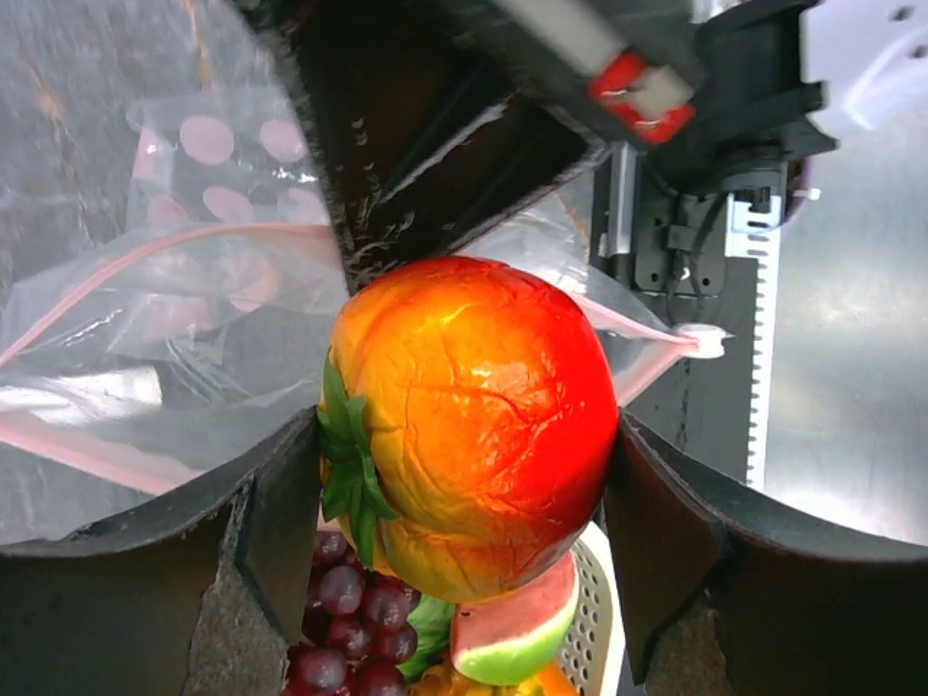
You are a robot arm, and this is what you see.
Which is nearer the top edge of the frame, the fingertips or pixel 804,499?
The fingertips.
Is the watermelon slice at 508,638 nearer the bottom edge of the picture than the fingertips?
Yes.
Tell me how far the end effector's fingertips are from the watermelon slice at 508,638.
Roughly 6.0 inches.
